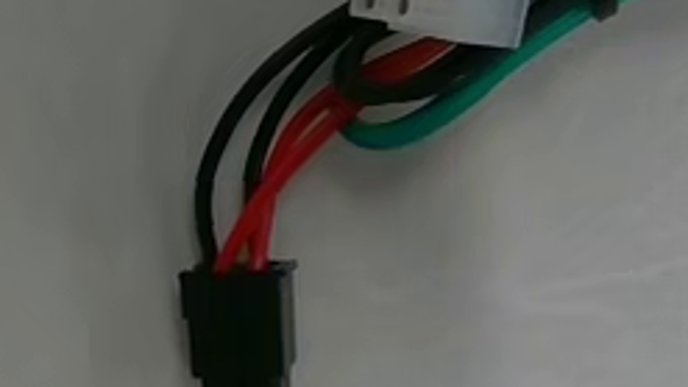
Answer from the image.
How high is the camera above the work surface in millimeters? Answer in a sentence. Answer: The lens's height over the work surface is 150 millimetres.
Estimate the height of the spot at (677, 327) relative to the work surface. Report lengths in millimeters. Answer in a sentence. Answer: Measured up from the work surface, the spot at (677, 327) is at 0 millimetres.
